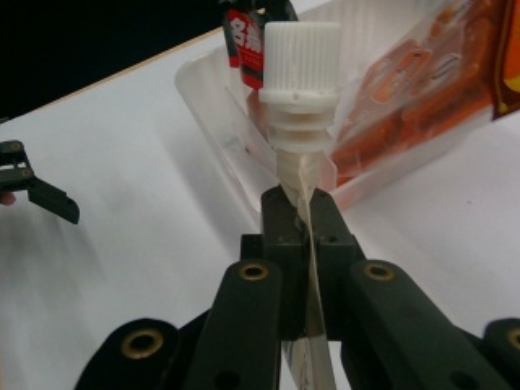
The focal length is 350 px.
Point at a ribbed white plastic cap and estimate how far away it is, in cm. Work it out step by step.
Position in the image: (303, 43)
Opposite edges: (299, 104), (301, 21)
Span in the image = √((301 − 299)² + (104 − 21)²) = 83 px
Real span ≈ 2.0 cm
Depth = focal length × real span / span in the image = 350 × 2.0 / 83 = 8.4 cm
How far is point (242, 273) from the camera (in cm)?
7.1
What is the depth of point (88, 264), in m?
0.295
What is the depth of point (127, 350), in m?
0.054
